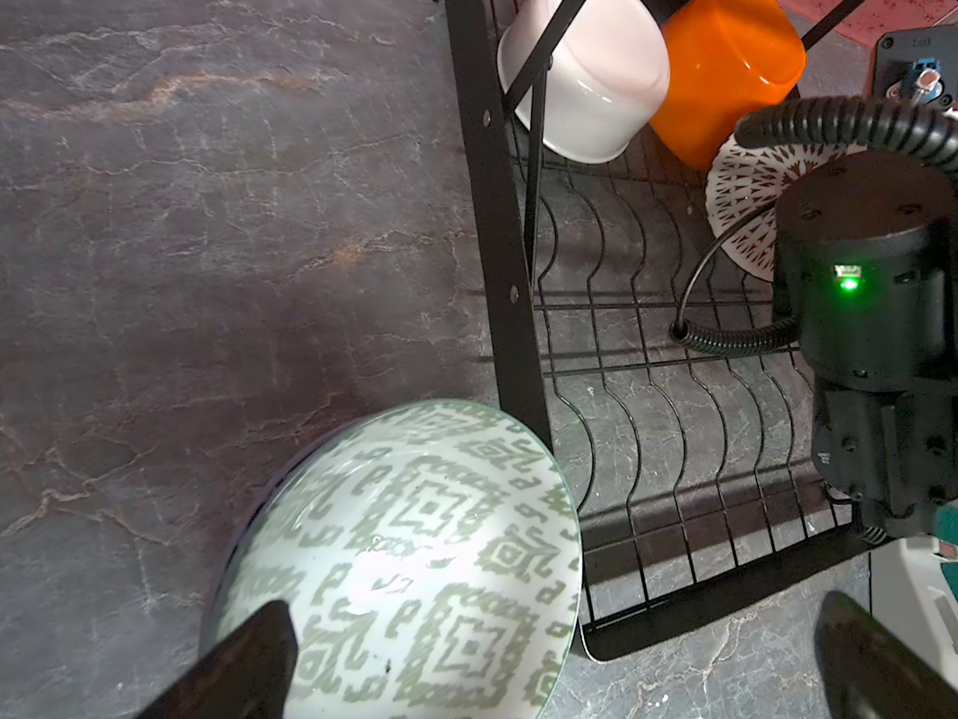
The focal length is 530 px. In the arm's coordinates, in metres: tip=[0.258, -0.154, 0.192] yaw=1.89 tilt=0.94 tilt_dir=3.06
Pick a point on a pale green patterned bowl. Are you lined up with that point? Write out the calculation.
Pale green patterned bowl: pixel (414, 541)
Going straight down, the gripper lands at: (397, 589)
Error right in the picture ≈ 0.003 m
Error up in the picture ≈ 0.016 m
Picture right, in the arm's axes = (cos(yaw), sin(yaw)) = (cos(1.89), sin(1.89)) = (-0.314, 0.949)
Picture up, in the arm's axes = (-sin(yaw), cos(yaw)) = (-0.949, -0.314)
Move = error right × picture right + error up × picture up = 0.003 × (-0.314, 0.949) + 0.016 × (-0.949, -0.314) = (-0.016, -0.002) m
Goal = tip + move = (0.258, -0.154) + (-0.016, -0.002) = (0.242, -0.156) m
Distance to move = √((-0.016)² + (-0.002)²) = 0.016 m
Lined up (within 0.02 m)? 0.016 < 0.02, so yes
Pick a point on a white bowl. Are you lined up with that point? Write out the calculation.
White bowl: pixel (610, 61)
Going straight down, the gripper lands at: (397, 589)
Error right in the picture ≈ 0.094 m
Error up in the picture ≈ 0.265 m
Picture right, in the arm's axes = (cos(yaw), sin(yaw)) = (cos(1.89), sin(1.89)) = (-0.314, 0.949)
Picture up, in the arm's axes = (-sin(yaw), cos(yaw)) = (-0.949, -0.314)
Move = error right × picture right + error up × picture up = 0.094 × (-0.314, 0.949) + 0.265 × (-0.949, -0.314) = (-0.281, 0.006) m
Goal = tip + move = (0.258, -0.154) + (-0.281, 0.006) = (-0.023, -0.148) m
Distance to move = √((-0.281)² + 0.006²) = 0.281 m
Lined up (within 0.02 m)? 0.281 ≥ 0.02, so no
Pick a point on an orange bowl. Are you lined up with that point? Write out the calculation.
Orange bowl: pixel (735, 48)
Going straight down, the gripper lands at: (397, 589)
Error right in the picture ≈ 0.174 m
Error up in the picture ≈ 0.290 m
Picture right, in the arm's axes = (cos(yaw), sin(yaw)) = (cos(1.89), sin(1.89)) = (-0.314, 0.949)
Picture up, in the arm's axes = (-sin(yaw), cos(yaw)) = (-0.949, -0.314)
Move = error right × picture right + error up × picture up = 0.174 × (-0.314, 0.949) + 0.290 × (-0.949, -0.314) = (-0.330, 0.074) m
Goal = tip + move = (0.258, -0.154) + (-0.330, 0.074) = (-0.072, -0.080) m
Distance to move = √((-0.330)² + 0.074²) = 0.338 m
Lined up (within 0.02 m)? 0.338 ≥ 0.02, so no
